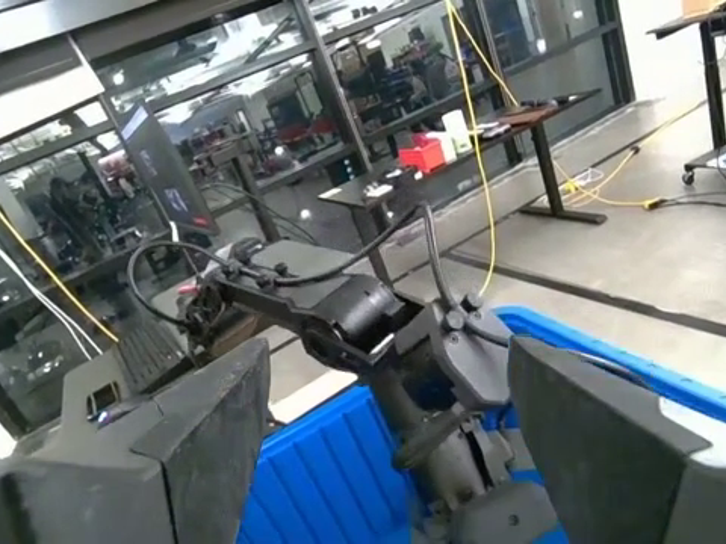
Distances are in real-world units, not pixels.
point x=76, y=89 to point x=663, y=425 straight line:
3.79 metres
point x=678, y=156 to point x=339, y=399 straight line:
4.03 metres
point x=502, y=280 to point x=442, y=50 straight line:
2.35 metres
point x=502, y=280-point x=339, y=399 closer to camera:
point x=339, y=399
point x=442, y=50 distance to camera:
4.27 metres
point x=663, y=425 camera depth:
0.07 metres
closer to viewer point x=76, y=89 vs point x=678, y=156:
point x=76, y=89
